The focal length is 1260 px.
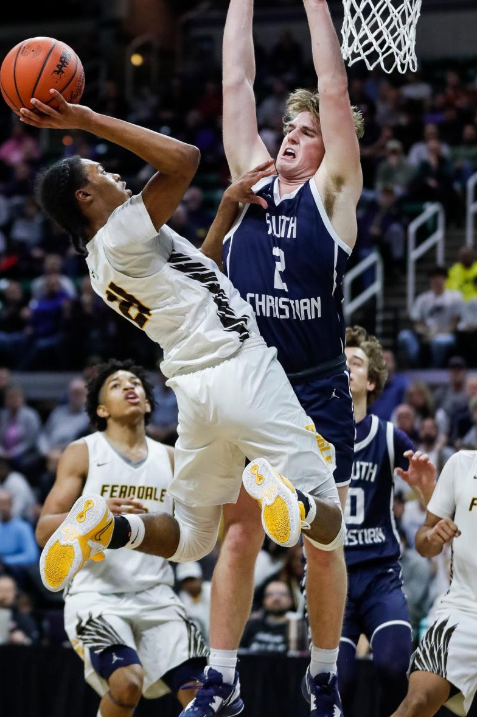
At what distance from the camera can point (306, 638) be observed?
902 centimetres

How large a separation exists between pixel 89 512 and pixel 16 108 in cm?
165

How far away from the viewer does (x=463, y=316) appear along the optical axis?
12178 millimetres

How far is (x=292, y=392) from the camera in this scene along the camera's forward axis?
202 inches

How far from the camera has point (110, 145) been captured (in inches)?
694

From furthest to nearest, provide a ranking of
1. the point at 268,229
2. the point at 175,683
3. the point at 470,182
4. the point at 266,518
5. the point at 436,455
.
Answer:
the point at 470,182 > the point at 436,455 > the point at 175,683 > the point at 268,229 > the point at 266,518

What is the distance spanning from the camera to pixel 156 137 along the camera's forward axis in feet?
16.4

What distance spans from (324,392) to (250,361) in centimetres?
49

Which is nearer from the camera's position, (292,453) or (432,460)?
(292,453)

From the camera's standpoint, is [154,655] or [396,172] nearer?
[154,655]

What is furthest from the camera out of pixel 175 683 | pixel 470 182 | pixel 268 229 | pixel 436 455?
pixel 470 182

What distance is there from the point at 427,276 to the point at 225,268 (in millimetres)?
8679

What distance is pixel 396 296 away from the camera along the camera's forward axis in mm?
13821

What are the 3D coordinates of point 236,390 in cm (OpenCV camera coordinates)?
(-1, 13, 498)

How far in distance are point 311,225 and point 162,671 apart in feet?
8.89

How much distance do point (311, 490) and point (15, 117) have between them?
14.9m

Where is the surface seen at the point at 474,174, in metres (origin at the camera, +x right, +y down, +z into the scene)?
(2.68, -2.09, 14.25)

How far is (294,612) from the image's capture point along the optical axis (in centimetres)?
951

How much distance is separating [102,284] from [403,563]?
16.8 feet

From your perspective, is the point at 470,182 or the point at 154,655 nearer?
the point at 154,655

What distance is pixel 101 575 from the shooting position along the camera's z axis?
6936 millimetres

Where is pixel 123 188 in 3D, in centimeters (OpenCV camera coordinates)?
(-49, -73, 537)

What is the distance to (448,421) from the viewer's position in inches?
437
